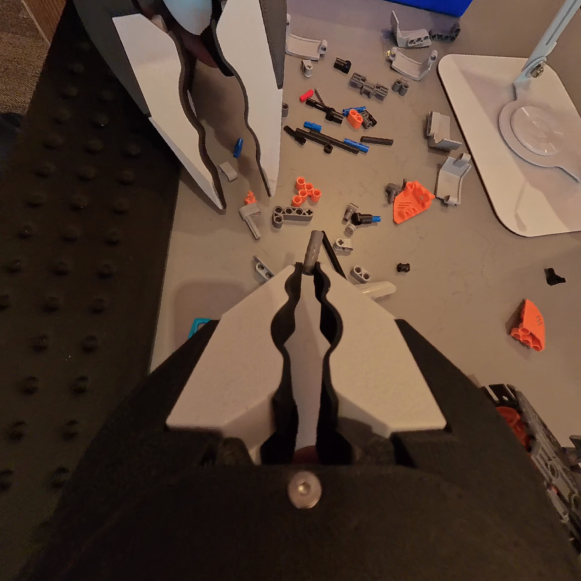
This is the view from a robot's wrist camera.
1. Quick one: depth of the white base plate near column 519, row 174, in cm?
That's 27.2 cm.
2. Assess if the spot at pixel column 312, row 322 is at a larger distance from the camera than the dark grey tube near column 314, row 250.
yep
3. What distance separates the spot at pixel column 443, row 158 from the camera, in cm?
Depth: 26.9 cm.
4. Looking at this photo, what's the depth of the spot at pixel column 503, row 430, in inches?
2.4 in or so.
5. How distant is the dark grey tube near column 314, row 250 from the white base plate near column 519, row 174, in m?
approx 0.267 m
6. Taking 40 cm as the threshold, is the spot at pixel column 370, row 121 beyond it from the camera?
nope
